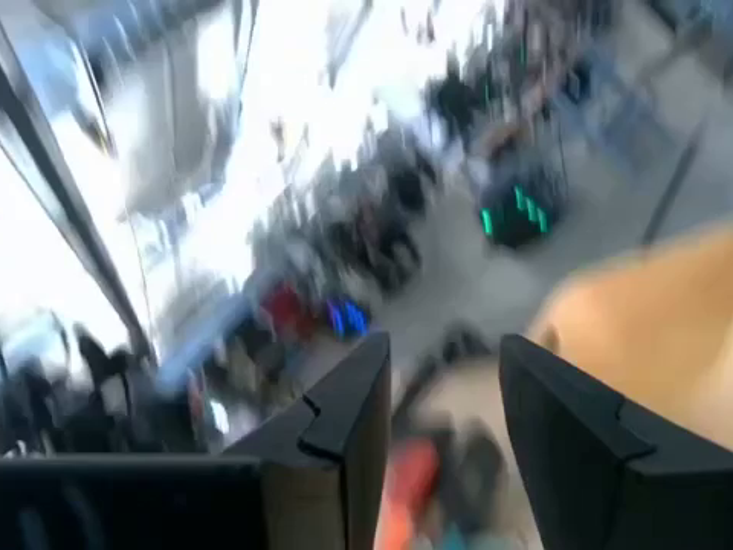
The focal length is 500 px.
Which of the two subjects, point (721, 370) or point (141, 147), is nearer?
point (721, 370)

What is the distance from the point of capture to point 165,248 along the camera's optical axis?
372.0cm

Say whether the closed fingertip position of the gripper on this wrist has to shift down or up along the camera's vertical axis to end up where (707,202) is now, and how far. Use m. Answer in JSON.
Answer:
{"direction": "up", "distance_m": 0.347}

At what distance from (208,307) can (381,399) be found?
13.232 ft

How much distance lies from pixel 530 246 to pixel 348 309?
1.540m

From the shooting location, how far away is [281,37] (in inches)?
133.90

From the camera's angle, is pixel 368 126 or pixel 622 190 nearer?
pixel 622 190

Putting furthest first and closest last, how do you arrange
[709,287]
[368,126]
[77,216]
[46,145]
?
[368,126] > [77,216] > [46,145] > [709,287]

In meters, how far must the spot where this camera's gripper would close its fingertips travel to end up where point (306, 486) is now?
0.067

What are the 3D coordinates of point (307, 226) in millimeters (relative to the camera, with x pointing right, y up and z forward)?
(-460, 384, 4008)

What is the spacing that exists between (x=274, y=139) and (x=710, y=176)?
2.782m

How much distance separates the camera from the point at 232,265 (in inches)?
154.71

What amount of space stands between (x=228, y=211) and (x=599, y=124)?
8.955 feet

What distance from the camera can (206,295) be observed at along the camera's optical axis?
3911 millimetres

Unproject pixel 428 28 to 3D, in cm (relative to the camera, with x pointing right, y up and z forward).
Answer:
(44.5, 176.3, 350.1)

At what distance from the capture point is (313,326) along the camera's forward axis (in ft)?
13.419

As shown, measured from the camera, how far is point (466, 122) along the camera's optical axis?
364.9 cm

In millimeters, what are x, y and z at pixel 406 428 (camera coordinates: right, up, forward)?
(55, -205, 661)

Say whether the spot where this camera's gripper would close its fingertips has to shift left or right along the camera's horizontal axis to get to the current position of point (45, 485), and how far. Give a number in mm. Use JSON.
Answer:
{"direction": "left", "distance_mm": 41}

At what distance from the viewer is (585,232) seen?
3058 mm

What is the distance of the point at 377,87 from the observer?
3.681 metres

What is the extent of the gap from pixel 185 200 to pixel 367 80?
158.7 centimetres

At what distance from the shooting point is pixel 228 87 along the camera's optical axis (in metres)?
3.353

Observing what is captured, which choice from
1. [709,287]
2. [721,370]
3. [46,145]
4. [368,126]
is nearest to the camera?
[721,370]

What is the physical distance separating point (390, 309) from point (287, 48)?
83.73 inches

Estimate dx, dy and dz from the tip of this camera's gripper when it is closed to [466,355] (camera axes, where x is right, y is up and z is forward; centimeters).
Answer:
(13.3, -10.3, 63.3)
